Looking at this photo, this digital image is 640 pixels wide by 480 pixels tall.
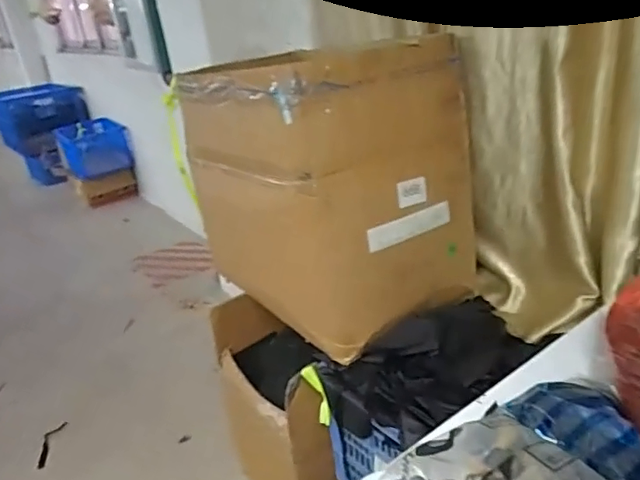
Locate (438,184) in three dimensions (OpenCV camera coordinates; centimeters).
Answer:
(24.1, -11.3, 106.7)

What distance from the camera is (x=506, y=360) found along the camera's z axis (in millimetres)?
928

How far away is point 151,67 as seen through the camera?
2335mm

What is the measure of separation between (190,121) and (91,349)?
1.316 metres

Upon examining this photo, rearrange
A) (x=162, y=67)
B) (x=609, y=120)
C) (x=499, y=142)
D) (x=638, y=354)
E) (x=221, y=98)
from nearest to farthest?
1. (x=638, y=354)
2. (x=609, y=120)
3. (x=221, y=98)
4. (x=499, y=142)
5. (x=162, y=67)

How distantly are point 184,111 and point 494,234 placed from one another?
0.826 meters

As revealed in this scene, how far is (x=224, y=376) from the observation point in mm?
1459

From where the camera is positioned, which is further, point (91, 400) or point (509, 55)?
point (91, 400)

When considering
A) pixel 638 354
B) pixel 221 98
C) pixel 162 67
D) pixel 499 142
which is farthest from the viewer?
pixel 162 67

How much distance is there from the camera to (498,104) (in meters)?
1.141

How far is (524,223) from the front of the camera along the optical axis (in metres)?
1.181

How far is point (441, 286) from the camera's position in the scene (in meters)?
1.086

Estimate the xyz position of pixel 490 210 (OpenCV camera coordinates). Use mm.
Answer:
(400, -70, 1231)

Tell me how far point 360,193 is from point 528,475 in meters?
0.545

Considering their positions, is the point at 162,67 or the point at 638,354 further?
the point at 162,67

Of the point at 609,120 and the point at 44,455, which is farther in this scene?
the point at 44,455

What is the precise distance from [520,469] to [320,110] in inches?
24.46

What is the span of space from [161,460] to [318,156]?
1228mm

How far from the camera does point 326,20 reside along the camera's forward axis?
1.500 meters

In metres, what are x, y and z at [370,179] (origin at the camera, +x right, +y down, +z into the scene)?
(0.095, -0.112, 0.982)

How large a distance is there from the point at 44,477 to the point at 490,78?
5.735 ft

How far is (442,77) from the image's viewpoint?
1014 mm

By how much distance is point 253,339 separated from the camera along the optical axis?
4.889 feet
